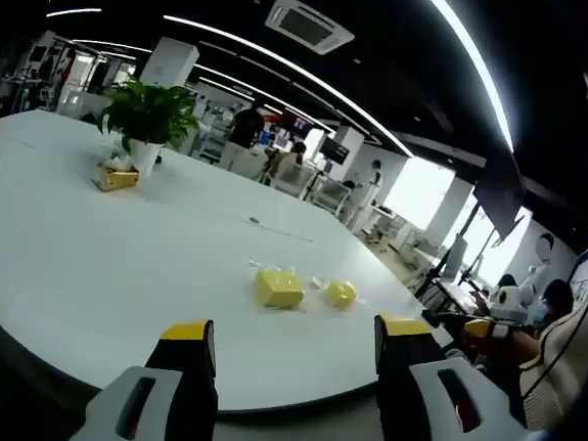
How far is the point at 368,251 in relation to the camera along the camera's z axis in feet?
3.679

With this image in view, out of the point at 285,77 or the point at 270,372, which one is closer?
the point at 270,372

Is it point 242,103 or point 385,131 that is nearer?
point 385,131

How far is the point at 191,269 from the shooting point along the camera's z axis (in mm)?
386

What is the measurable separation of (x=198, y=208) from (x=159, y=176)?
24.2 cm

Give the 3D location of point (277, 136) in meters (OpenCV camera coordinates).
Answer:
(-0.288, -1.469, 3.596)

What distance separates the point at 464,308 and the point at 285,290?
0.854 m

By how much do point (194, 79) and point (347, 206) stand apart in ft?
19.141

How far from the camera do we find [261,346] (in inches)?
12.05

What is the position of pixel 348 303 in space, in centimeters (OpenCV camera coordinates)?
(13.9, 21.2, 51.5)

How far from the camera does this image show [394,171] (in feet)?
19.308

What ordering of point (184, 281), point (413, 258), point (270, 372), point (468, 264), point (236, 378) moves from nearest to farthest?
point (236, 378), point (270, 372), point (184, 281), point (468, 264), point (413, 258)

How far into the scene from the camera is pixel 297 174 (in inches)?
115.09

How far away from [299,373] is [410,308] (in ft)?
1.993

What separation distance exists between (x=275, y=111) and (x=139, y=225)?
6.696 meters

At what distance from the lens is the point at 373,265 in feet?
3.122

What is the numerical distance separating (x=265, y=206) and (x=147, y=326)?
0.775m

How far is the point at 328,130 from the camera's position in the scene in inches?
265.23

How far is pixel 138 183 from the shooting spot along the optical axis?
21.66 inches

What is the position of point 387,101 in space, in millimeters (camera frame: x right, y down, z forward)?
(1878, -2396, 3610)

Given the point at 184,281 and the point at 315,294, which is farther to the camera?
the point at 315,294

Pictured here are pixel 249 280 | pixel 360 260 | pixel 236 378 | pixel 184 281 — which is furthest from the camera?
pixel 360 260

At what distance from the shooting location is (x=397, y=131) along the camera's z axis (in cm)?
482.1
